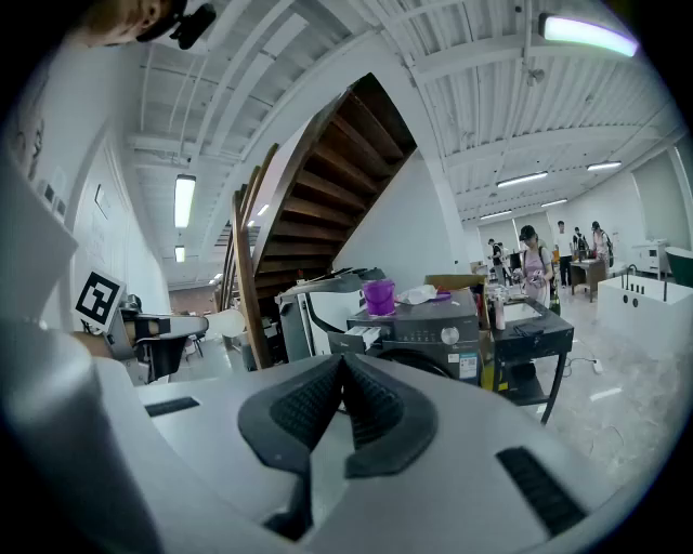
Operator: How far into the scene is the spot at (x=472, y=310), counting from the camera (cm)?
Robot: Roughly 53.3 centimeters.
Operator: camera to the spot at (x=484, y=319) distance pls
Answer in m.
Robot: Roughly 0.973 meters.
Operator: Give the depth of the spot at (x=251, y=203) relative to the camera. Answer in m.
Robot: Roughly 1.525 meters.
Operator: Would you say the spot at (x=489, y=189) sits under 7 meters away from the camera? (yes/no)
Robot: Yes.
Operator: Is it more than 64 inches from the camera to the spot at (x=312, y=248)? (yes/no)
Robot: Yes.
